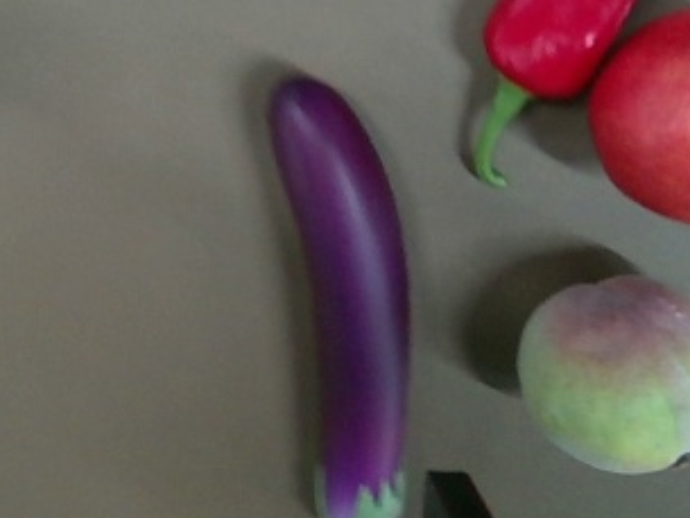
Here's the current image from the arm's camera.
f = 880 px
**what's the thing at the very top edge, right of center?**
It's a red pepper with a green stem.

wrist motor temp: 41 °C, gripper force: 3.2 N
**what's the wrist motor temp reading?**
The wrist motor temp is 41 °C.

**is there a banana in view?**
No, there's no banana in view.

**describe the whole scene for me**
Several pieces of produce, real or fake, lie on a plain grey-brown surface. A long purple eggplant is in the middle, with a red pepper, a round red fruit and a green and pinkish peach-like fruit on the right. A small part of something black shows at the bottom edge.

**Distance of pixel <385, 132> relative to the purple eggplant @ <347, 295>, in millimetres? Reply in plain English.**
Roughly 69 millimeters in a straight line.

